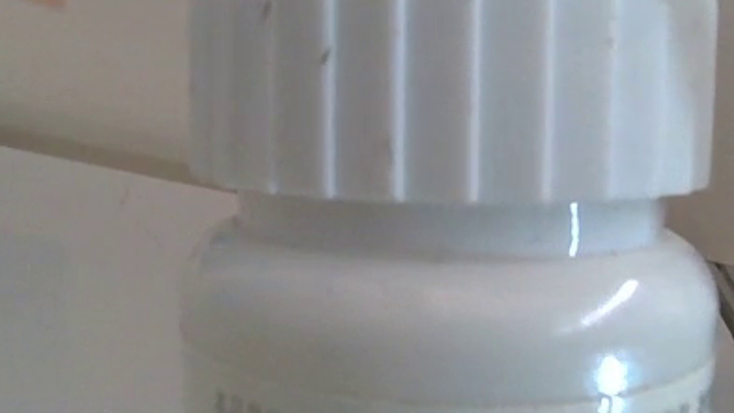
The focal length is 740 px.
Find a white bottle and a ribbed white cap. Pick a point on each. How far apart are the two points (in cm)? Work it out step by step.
White bottle: at (449, 320), depth ~ 4.4 cm
Ribbed white cap: at (437, 68), depth ~ 4.2 cm
Gap across the image ~ 1.5 cm
Depth gap = 4.4 - 4.2 = 0.2 cm
Total distance = sqrt(gap across the image**2 + depth gap**2) = sqrt(1.5**2 + 0.2**2) = 1.5 cm
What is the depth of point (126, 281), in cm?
47.9
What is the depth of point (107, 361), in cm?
40.7
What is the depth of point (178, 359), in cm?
42.2
